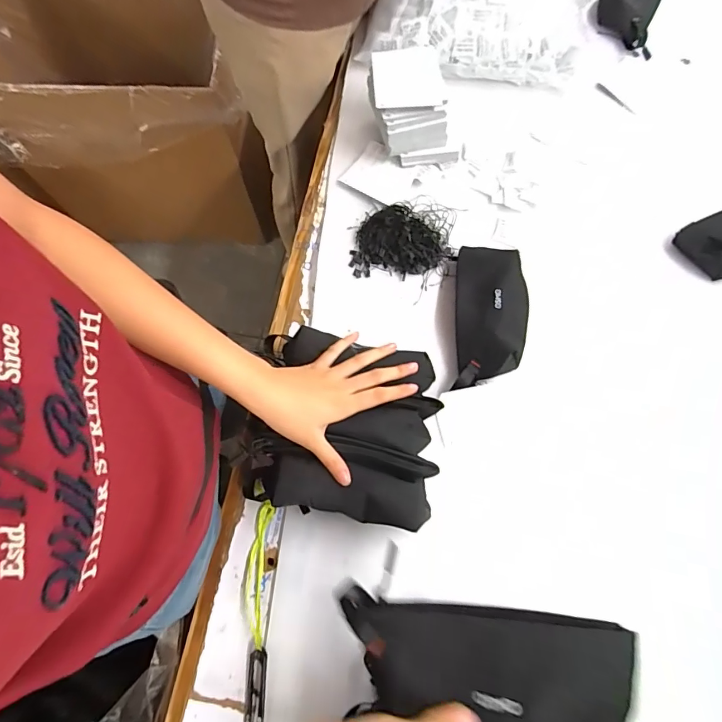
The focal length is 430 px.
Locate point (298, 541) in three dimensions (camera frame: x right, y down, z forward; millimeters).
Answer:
(-71, 206, 490)

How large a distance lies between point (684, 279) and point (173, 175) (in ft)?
4.043

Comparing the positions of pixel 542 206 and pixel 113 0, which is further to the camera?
pixel 113 0

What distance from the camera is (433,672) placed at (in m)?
0.310

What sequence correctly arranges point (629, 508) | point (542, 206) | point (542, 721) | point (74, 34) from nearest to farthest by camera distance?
point (542, 721)
point (629, 508)
point (542, 206)
point (74, 34)

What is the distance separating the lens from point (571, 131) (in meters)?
0.721

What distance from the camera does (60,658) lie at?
252 millimetres

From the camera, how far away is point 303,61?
0.708 m

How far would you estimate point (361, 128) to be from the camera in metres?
0.690

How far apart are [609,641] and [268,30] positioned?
33.62 inches

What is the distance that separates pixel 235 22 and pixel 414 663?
0.853 m

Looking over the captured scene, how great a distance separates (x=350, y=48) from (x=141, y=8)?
0.868m

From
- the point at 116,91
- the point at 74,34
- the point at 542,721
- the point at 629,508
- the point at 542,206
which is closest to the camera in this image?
the point at 542,721

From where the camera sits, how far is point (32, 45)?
1.138 metres

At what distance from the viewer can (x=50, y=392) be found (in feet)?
0.697

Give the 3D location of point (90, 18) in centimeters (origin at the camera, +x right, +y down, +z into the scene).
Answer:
(-75.7, -96.0, 119.6)

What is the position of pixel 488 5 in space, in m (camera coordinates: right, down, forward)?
(0.206, -0.575, 0.692)

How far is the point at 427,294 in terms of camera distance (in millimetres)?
600

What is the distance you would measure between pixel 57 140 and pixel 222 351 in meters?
1.047

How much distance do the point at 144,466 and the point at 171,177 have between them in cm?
117.5

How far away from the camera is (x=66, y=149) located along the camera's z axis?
41.88 inches

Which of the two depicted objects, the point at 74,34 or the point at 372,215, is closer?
the point at 372,215

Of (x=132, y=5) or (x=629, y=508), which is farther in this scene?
(x=132, y=5)
